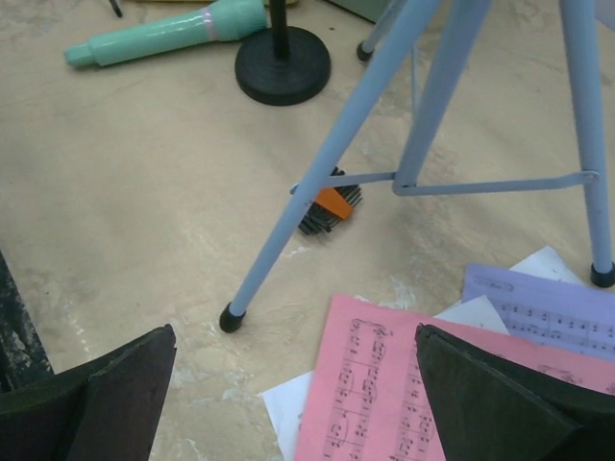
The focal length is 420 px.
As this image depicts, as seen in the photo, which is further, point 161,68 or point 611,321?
point 161,68

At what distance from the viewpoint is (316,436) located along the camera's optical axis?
319 millimetres

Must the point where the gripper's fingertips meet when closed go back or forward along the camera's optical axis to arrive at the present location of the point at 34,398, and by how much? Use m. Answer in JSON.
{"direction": "back", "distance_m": 0.068}

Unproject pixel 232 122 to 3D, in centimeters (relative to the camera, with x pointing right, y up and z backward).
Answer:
(-8.2, 11.7, -45.3)

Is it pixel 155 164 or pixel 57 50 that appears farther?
pixel 57 50

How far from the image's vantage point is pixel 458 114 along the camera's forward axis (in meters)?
0.45

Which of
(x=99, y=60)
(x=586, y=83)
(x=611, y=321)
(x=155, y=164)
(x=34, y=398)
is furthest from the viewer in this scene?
(x=99, y=60)

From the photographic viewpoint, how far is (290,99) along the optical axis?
0.45 m

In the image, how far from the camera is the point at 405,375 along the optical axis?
33.8 centimetres

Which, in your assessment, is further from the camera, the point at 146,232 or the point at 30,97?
the point at 30,97

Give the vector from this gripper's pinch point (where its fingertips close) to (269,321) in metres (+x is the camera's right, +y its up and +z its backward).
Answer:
(-0.029, -0.042, -0.218)

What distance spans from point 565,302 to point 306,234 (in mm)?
235

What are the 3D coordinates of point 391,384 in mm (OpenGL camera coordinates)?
(67, -124, -335)

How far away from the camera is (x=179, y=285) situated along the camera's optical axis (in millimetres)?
378

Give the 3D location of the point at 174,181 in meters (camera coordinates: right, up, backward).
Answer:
(-0.136, 0.050, -0.424)

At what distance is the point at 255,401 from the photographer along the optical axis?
0.34m

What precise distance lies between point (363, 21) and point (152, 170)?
1.024 feet

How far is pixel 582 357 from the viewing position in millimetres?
341

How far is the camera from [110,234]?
0.40 meters

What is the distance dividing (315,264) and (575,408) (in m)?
0.32

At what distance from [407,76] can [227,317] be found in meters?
0.33

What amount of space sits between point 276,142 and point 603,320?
0.34 m

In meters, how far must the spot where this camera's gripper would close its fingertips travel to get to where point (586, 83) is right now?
0.20

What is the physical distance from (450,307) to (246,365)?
0.599 ft

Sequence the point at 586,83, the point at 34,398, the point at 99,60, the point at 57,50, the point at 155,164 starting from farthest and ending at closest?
the point at 57,50
the point at 99,60
the point at 155,164
the point at 586,83
the point at 34,398

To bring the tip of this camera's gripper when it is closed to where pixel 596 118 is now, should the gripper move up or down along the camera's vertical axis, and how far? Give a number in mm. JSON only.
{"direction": "up", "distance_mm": 100}

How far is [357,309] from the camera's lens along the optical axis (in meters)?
0.36
